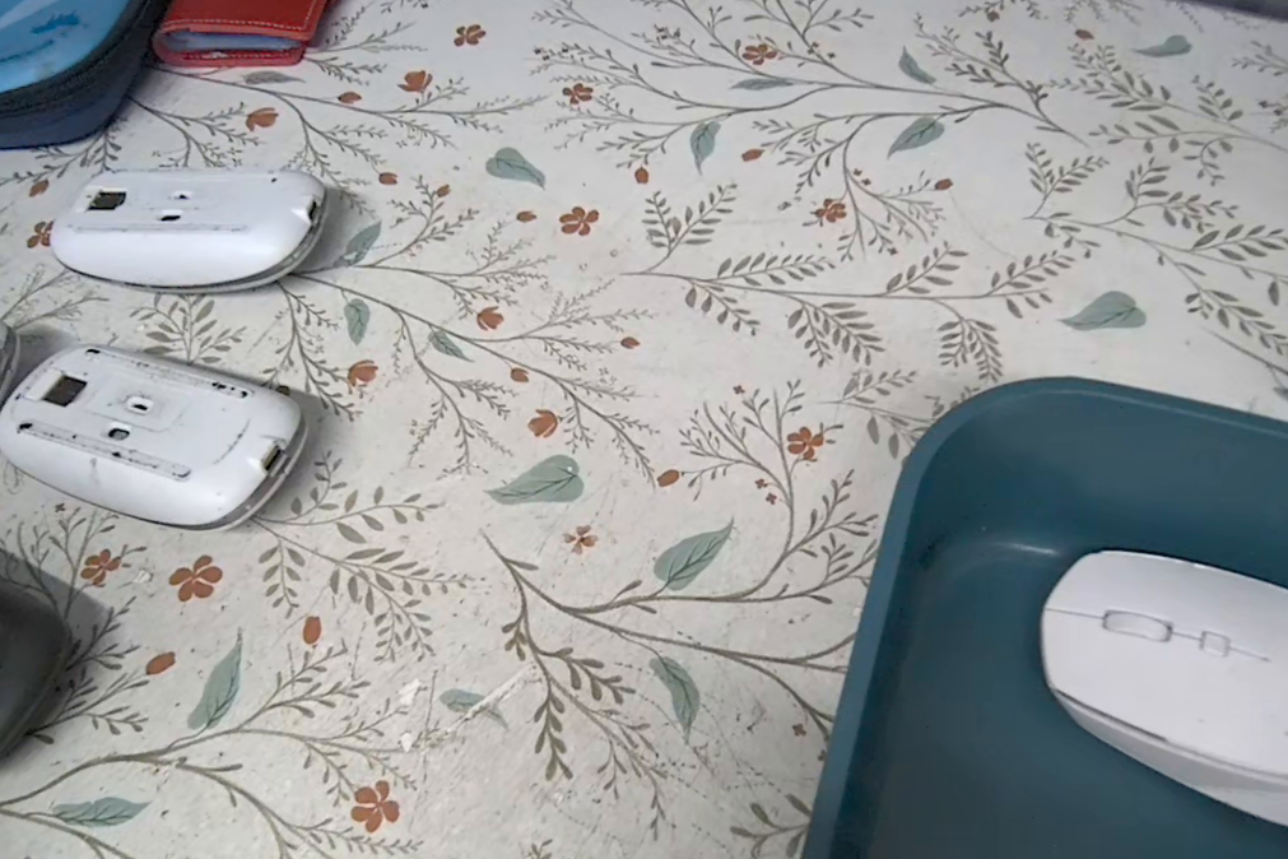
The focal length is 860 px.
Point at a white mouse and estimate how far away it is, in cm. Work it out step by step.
Location: (1203, 668)
Edge pixels: (1188, 784), (1268, 584)
Apparent size = sqrt((1268 - 1188)**2 + (784 - 584)**2) = 215 px
Physical size ~ 5.7 cm
Distance = focal length * physical size / apparent size = 860 * 5.7 / 215 = 22.8 cm
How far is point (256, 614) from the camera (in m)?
0.290
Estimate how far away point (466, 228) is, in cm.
37.1
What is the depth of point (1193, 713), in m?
0.229
